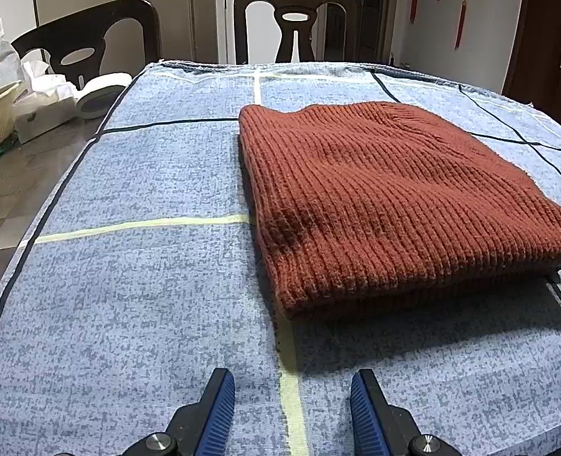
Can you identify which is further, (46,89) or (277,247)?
(46,89)

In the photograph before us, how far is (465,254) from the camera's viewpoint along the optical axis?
0.128 metres

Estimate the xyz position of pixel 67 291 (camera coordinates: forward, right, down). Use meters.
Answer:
(0.151, -0.112, 0.028)

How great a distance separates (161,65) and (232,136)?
25.9cm

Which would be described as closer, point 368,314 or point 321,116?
point 368,314

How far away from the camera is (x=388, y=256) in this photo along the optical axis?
0.128 meters

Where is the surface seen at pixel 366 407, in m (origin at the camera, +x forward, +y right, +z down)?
(0.091, 0.026, 0.054)

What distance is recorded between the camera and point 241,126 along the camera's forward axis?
0.793 feet

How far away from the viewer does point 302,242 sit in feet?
0.456

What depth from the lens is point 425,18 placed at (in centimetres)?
250.8

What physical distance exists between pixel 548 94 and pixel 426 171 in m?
3.015

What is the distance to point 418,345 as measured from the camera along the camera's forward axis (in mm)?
131

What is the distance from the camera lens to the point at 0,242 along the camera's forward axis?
0.203 metres

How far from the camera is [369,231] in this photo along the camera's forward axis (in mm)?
137

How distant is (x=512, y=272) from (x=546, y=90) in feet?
9.858

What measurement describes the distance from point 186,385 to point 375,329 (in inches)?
3.24

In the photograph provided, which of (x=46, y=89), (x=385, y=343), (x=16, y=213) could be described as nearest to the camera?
(x=385, y=343)

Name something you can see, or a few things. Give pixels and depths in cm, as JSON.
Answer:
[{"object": "rust-brown knitted sweater", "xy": [400, 197], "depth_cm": 15.0}, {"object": "blue checked cloth", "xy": [130, 308], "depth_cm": 14.5}]
